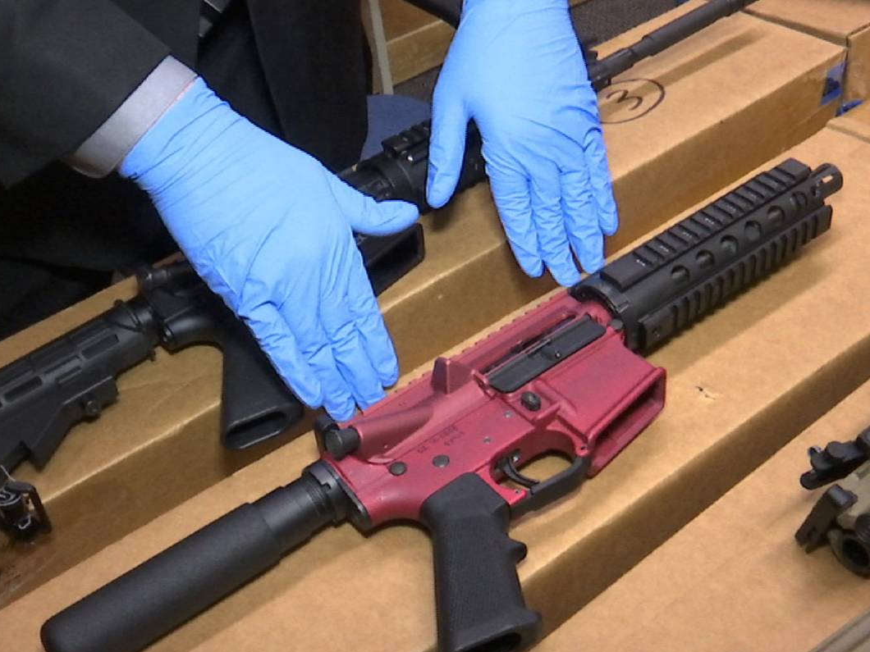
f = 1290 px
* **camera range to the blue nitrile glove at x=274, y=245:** 782 mm
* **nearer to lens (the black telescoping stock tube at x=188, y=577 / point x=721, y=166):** the black telescoping stock tube at x=188, y=577
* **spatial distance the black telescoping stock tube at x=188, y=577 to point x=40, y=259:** 294 mm
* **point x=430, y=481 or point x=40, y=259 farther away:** point x=40, y=259
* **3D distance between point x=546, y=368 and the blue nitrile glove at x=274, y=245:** 180 mm
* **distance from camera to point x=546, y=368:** 759 mm
